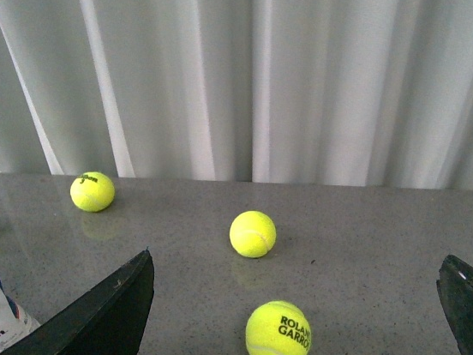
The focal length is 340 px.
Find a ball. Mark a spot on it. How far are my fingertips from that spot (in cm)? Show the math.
Where the fingertips would meet: at (289, 262), depth ≈ 10.0 cm
Ball: at (278, 333), depth ≈ 32.8 cm
Ahead = object depth − fingertip depth = 32.8 − 10.0 = 22.8 cm
Right of the fingertips ≈ 0.7 cm
Down from the fingertips ≈ 12.1 cm
Straight-line distance = √(ahead² + right² + down²) = √(22.8² + 0.7² + 12.1²) = 25.8 cm
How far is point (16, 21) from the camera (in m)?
0.544
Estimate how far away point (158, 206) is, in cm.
61.9
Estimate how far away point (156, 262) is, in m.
0.491
